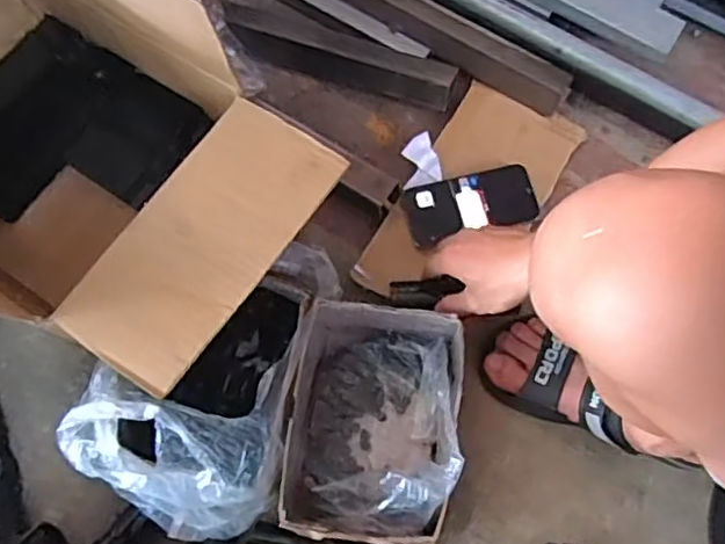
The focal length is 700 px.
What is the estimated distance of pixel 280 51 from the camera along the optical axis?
0.82 meters

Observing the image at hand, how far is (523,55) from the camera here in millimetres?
789

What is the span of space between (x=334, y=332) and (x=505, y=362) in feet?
0.59

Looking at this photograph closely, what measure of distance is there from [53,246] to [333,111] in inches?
13.55

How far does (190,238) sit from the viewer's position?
62.2 cm

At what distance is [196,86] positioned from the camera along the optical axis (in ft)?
2.47

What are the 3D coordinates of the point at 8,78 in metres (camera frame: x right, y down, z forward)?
(-0.406, -0.223, 0.834)

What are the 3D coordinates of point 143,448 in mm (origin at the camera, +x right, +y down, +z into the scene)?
(-187, 151, 615)

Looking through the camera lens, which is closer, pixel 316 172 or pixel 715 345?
pixel 715 345

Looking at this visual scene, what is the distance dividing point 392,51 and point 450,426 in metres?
0.44

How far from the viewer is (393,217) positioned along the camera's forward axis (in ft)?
2.54

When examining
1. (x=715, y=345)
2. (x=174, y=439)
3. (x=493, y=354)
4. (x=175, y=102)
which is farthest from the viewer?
(x=175, y=102)

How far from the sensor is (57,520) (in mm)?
705

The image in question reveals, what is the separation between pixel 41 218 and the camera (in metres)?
0.80

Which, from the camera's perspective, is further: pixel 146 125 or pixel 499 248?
pixel 146 125

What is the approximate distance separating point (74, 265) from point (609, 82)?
0.62m

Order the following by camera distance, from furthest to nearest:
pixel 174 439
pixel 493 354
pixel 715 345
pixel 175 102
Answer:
pixel 175 102 > pixel 493 354 > pixel 174 439 > pixel 715 345

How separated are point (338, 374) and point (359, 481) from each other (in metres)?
0.11

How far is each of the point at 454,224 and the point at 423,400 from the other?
0.19 m

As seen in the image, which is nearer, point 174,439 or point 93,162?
point 174,439

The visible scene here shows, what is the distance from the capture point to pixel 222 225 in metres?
0.62

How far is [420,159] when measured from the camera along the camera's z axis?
0.79m

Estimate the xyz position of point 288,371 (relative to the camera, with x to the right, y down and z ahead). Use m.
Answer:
(-0.065, 0.088, 0.626)
